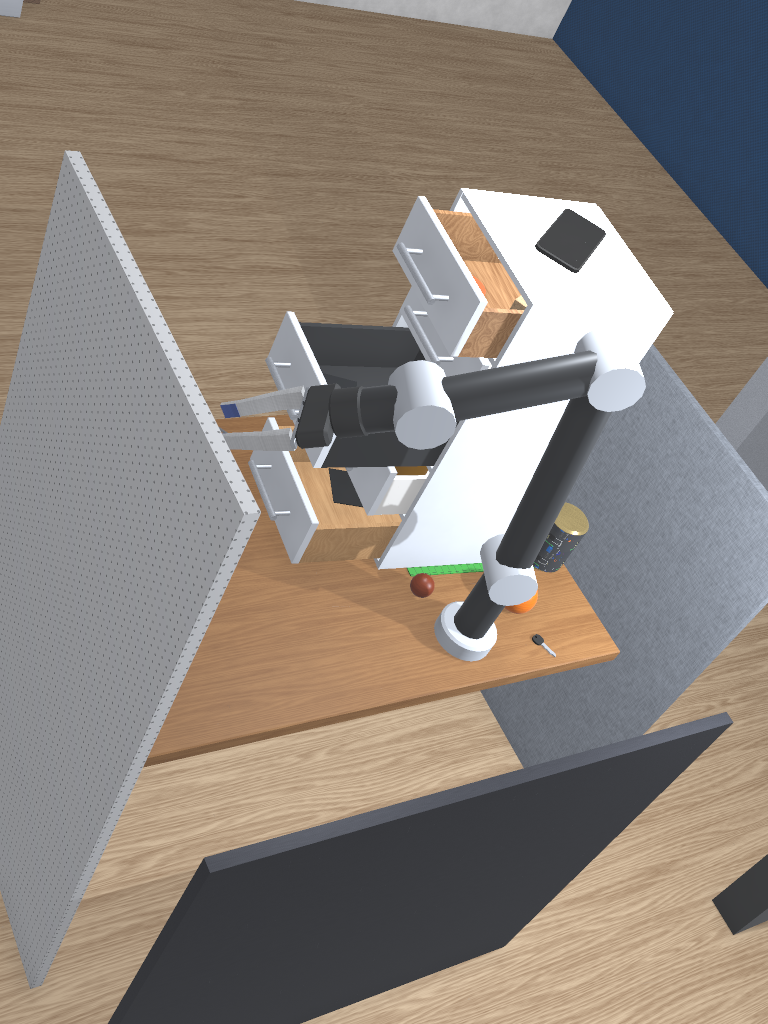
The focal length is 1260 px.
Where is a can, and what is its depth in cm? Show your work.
Pixel: (562, 539)
Edges: (547, 571), (579, 509)
Size in pixels = √((579 - 547)² + (571 - 509)²) = 70 px
Physical size ≈ 12.2 cm
Distance from the camera = focal length · physical size / size in pixels = 1260 · 12.2 / 70 = 219.6 cm
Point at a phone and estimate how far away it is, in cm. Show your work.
Pixel: (570, 240)
Edges: (551, 226), (590, 255)
Size in pixels = √((590 - 551)² + (255 - 226)²) = 49 px
Physical size ≈ 7.2 cm
Distance from the camera = focal length · physical size / size in pixels = 1260 · 7.2 / 49 = 185.1 cm
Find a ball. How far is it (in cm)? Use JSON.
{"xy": [422, 585], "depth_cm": 201.0}
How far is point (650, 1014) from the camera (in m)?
2.53
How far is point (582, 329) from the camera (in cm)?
174.5
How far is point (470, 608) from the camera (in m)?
1.94
